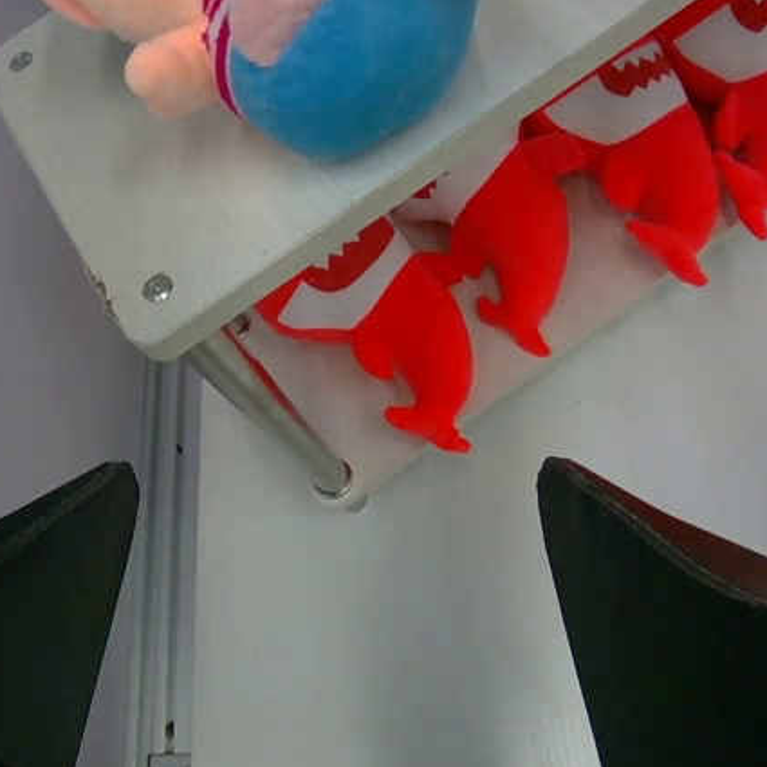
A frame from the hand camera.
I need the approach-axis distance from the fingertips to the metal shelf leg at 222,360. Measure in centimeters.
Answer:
About 12.6 cm, forward only.
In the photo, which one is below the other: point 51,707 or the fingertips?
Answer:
Point 51,707 appears below the fingertips in the photo.
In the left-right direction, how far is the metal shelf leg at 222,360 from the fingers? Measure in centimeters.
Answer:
It comes to 4.9 cm left.
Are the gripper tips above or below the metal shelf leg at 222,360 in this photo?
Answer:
In the photo, the gripper tips are below the metal shelf leg at 222,360.
